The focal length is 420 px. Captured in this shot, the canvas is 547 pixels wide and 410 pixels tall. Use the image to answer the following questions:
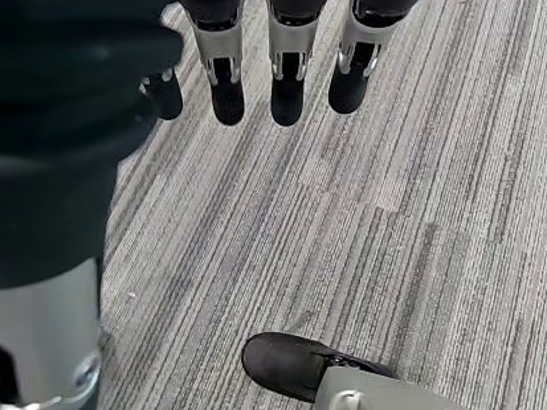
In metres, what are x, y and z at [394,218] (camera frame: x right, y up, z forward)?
(0.161, -0.019, 0.571)

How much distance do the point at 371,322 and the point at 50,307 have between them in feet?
1.647

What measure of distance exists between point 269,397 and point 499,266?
1.106 feet

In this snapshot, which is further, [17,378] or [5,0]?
[17,378]

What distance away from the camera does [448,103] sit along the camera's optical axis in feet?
2.100

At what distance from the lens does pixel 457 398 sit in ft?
1.628

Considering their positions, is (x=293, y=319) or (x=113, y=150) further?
(x=293, y=319)

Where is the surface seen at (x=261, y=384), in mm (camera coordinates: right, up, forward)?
(-14, -213, 491)

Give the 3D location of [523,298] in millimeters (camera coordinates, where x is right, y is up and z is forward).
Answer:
(313, -117, 540)

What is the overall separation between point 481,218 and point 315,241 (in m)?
0.224

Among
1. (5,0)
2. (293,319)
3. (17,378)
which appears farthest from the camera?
(293,319)

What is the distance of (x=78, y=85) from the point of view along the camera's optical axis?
47 mm

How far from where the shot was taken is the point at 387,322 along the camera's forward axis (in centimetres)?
52.2

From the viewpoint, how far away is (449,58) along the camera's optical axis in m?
0.671

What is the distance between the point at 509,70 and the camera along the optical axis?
0.661m

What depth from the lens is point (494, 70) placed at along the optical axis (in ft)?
2.169

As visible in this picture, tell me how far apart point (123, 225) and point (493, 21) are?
65.5cm

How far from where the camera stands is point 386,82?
2.160 feet

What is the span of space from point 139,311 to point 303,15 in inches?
18.96

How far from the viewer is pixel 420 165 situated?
23.69 inches

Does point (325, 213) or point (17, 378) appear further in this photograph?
point (325, 213)

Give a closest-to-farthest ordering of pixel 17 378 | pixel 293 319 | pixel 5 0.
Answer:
1. pixel 5 0
2. pixel 17 378
3. pixel 293 319

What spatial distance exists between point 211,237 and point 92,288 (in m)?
0.502
